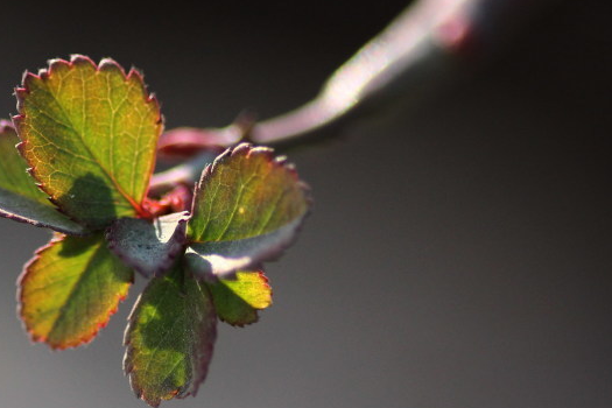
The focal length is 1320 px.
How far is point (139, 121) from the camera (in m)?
0.10
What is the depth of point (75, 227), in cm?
9.3
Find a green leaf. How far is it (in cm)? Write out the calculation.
Position in the image: (90, 138)
Edges: (63, 61), (115, 218)
Size in the image = √((115 - 63)² + (218 - 61)²) = 165 px
True size ≈ 1.2 cm
Depth = focal length × true size / size in the image = 1320 × 1.2 / 165 = 9.6 cm
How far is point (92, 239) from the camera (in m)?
0.09
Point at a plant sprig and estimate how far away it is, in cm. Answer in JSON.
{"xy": [125, 220], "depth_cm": 9.3}
